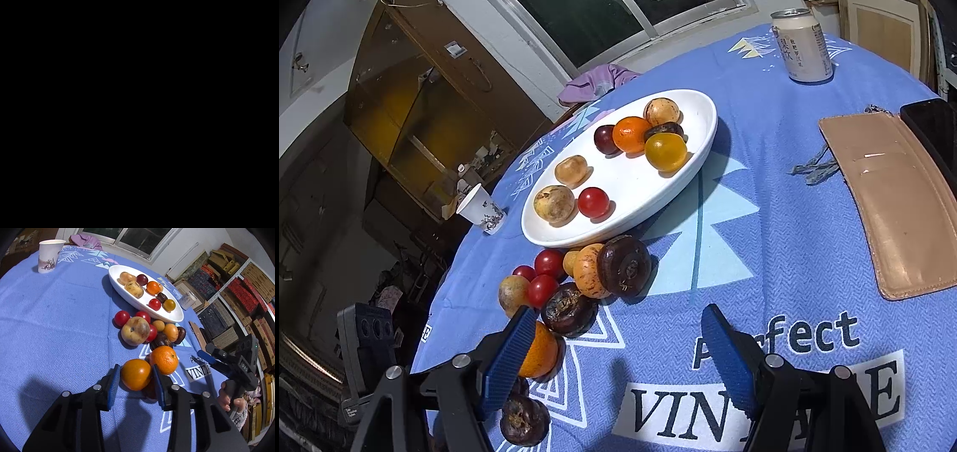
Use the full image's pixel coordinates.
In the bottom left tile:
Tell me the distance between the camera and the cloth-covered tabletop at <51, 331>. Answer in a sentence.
The range from the camera to the cloth-covered tabletop at <51, 331> is 4.2 inches.
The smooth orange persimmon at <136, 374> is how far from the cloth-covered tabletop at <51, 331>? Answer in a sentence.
As the crow flies, the cloth-covered tabletop at <51, 331> to the smooth orange persimmon at <136, 374> is 4.8 inches.
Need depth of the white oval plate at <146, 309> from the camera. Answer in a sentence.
Looking through the camera, the white oval plate at <146, 309> is about 7.6 inches away.
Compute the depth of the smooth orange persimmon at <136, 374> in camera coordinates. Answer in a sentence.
The camera is separated from the smooth orange persimmon at <136, 374> by 4.3 inches.
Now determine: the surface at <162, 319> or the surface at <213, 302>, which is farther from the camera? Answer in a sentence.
Seen from the camera, of the surface at <162, 319> and the surface at <213, 302> the further one is the surface at <213, 302>.
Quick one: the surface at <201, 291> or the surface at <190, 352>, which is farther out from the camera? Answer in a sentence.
Seen from the camera, of the surface at <190, 352> and the surface at <201, 291> the further one is the surface at <201, 291>.
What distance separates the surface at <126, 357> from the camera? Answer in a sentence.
The range from the camera to the surface at <126, 357> is 6.0 inches.
